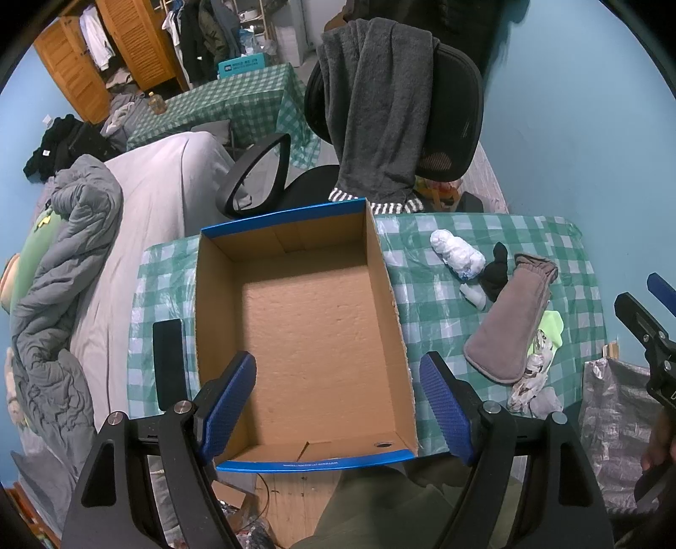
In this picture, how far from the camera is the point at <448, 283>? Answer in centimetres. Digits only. 38.5
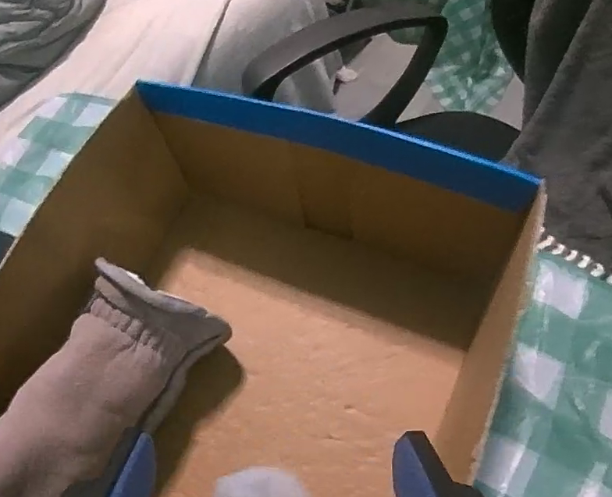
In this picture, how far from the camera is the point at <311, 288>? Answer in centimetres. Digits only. 30.0
